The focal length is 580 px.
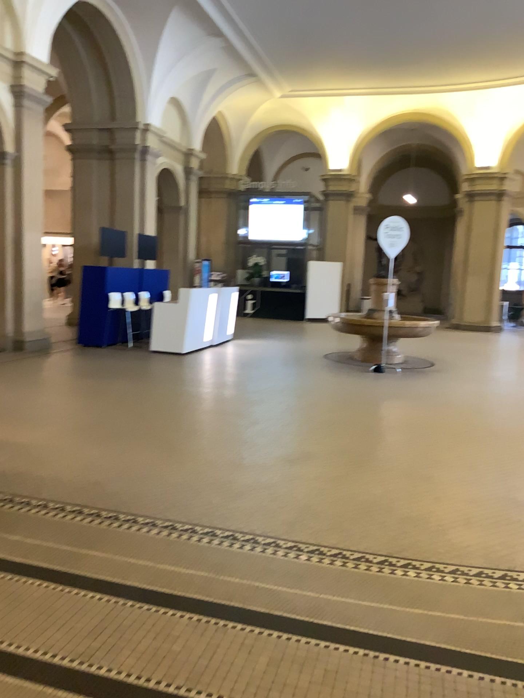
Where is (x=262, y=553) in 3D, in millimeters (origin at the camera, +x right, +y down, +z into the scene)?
(6, 1151, 3152)

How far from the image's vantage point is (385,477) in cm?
439

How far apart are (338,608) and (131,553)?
112 centimetres

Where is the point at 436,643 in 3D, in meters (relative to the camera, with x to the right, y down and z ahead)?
(0.74, 1.27, 2.44)

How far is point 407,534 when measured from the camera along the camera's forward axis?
3.46 m

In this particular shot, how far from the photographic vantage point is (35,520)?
3398mm

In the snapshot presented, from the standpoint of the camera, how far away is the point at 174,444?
4883 millimetres

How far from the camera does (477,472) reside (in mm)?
4586

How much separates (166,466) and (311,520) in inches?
51.7

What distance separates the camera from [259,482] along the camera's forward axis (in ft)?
13.8

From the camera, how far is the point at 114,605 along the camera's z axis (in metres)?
2.59

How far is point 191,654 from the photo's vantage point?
2.29 meters

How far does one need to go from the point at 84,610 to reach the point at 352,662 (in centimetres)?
116

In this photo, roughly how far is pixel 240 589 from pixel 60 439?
2566 mm

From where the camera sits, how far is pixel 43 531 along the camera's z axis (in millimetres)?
3268

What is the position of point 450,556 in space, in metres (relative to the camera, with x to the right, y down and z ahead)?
(1.04, 1.18, 3.20)
